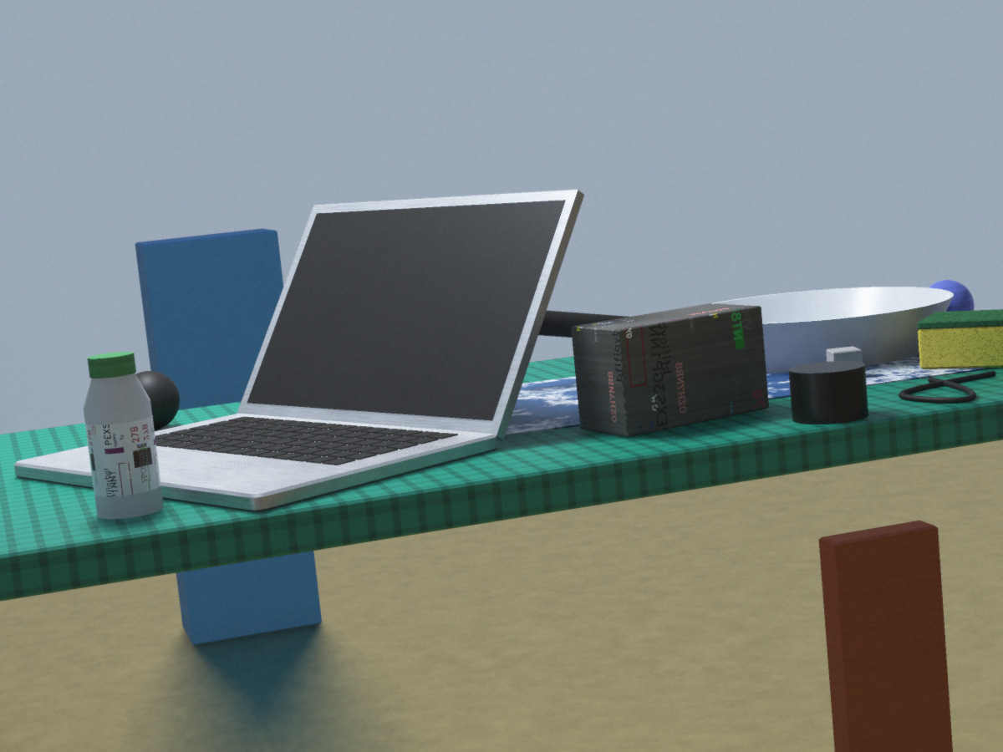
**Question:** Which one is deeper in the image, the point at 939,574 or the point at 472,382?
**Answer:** the point at 939,574

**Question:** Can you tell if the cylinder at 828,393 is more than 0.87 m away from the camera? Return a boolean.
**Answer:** true

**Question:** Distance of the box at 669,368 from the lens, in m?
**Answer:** 1.31 m

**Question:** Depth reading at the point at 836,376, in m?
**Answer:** 1.27 m

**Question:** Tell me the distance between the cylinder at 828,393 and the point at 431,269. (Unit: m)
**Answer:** 0.34 m

